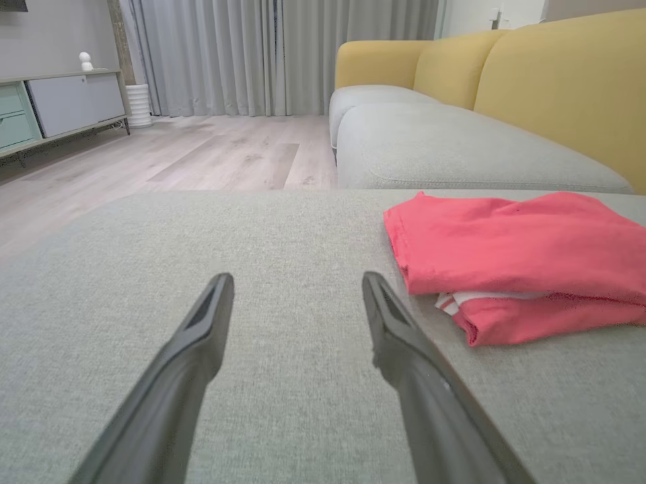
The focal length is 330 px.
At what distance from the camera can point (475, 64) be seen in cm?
157.9

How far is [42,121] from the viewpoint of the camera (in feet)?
5.790

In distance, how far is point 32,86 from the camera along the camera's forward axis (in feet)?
5.523

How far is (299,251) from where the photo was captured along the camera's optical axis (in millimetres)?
302

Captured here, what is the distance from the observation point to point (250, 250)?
30.5 centimetres

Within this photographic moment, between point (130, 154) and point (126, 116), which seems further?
point (126, 116)

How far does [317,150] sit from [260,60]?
1.826m

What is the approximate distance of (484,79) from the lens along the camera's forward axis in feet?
4.925

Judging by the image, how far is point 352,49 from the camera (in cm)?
259.9

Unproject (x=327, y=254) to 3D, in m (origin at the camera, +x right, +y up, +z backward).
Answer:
(0.004, -0.011, -0.298)

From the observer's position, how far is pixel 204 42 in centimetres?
333.0

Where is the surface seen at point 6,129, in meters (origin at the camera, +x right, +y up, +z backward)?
(-1.649, 0.595, -1.551)

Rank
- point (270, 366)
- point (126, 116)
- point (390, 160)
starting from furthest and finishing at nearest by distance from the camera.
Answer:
point (126, 116)
point (390, 160)
point (270, 366)

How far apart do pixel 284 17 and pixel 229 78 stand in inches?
31.81

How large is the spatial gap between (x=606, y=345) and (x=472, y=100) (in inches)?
65.41

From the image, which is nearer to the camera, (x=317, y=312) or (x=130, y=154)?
(x=317, y=312)

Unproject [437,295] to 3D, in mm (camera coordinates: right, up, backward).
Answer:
(85, -40, -250)

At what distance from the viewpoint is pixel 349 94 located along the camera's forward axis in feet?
6.761

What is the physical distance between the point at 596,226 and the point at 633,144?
688 mm

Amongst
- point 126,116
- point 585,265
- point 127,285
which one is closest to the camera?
point 585,265

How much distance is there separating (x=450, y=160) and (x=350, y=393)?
0.625 metres

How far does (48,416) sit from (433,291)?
0.242 metres

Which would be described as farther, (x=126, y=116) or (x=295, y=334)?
(x=126, y=116)
